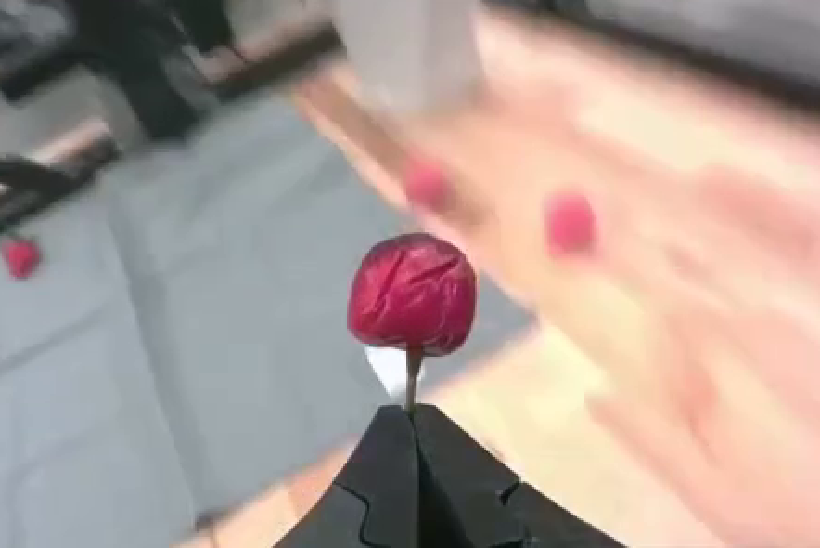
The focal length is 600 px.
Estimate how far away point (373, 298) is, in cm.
11.3
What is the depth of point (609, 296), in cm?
34.3
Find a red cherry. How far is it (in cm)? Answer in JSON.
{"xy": [412, 292], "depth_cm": 11.1}
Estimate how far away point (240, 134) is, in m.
0.618
